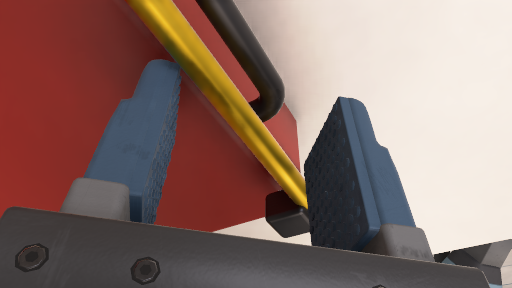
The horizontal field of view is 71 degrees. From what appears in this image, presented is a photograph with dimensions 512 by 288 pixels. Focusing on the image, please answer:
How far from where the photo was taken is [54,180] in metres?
0.19

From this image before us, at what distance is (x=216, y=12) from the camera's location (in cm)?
10.9

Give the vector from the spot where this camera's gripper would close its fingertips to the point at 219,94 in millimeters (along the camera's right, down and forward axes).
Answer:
(-9, -7, -19)

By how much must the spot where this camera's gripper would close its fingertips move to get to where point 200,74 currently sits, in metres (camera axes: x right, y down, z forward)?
(-0.015, -0.012, -0.024)

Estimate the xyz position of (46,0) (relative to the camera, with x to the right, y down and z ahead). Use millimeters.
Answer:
(-69, -47, 117)

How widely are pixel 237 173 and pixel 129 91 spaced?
6.6 centimetres

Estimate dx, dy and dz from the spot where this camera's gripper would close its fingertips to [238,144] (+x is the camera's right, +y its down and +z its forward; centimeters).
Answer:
(-0.6, 0.9, 3.4)

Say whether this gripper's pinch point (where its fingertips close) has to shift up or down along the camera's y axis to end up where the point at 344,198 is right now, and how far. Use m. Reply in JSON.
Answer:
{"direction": "down", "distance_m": 0.024}

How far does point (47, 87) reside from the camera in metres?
0.14

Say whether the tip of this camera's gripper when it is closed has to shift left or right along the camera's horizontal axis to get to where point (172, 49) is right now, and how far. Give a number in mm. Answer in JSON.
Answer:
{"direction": "left", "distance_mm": 22}

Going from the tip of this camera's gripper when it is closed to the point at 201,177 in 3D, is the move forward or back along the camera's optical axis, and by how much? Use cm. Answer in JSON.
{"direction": "forward", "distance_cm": 5.2}

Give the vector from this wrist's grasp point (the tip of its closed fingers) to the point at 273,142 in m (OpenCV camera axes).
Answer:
(0.009, 0.008, 0.001)

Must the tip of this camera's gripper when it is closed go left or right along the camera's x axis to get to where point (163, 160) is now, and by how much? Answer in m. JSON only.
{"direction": "left", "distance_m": 0.025}

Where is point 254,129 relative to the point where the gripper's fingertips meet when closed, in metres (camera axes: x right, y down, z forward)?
(0.002, 0.004, -0.007)

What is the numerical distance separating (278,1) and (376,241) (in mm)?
146

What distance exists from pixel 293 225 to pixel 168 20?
4.11 inches

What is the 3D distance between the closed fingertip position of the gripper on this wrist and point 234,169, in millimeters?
52

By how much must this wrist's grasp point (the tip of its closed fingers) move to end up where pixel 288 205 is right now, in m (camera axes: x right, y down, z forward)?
(0.017, 0.036, 0.027)

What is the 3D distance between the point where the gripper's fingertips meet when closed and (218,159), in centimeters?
4.7

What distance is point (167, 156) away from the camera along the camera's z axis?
0.12 meters
